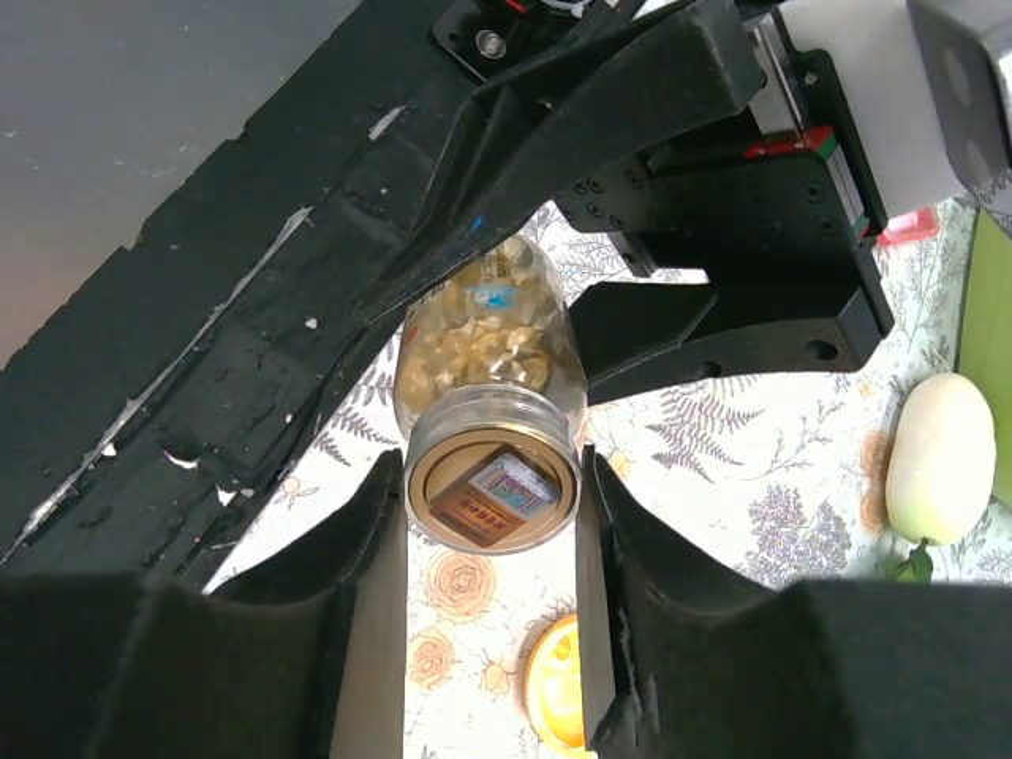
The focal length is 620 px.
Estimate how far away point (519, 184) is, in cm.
15.2
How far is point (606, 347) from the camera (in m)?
0.196
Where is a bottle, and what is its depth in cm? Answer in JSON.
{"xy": [490, 383], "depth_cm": 13.7}
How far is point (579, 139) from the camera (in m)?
0.142
